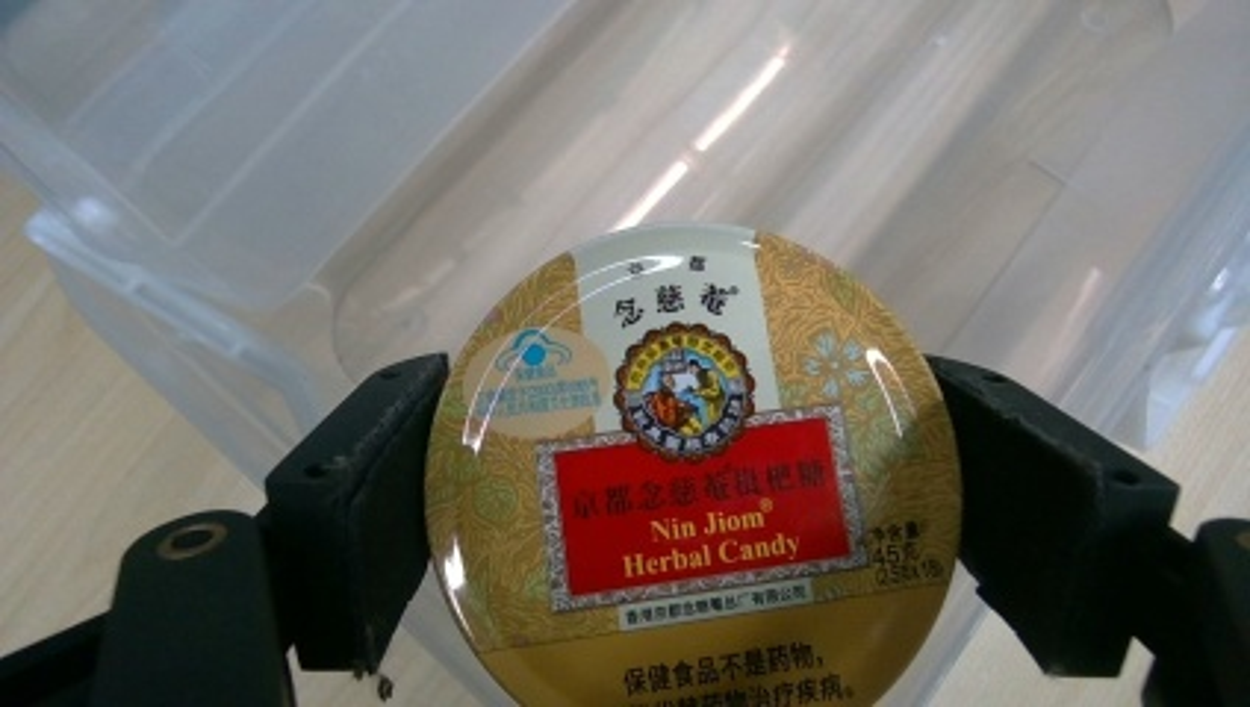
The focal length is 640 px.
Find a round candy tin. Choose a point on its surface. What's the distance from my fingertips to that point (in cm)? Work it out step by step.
Where the fingertips would meet: at (679, 396), depth ≈ 11.4 cm
Round candy tin: at (691, 484), depth ≈ 7.8 cm
Ahead = object depth - fingertip depth = 7.8 - 11.4 = -3.6 cm
Right of the fingertips ≈ -0.2 cm
Down from the fingertips ≈ 0.8 cm
Straight-line distance = sqrt(ahead^2 + right^2 + down^2) = sqrt((-3.6)^2 + (-0.2)^2 + 0.8^2) = 3.7 cm
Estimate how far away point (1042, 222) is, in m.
0.223
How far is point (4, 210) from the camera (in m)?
0.234
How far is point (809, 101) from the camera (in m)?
0.235
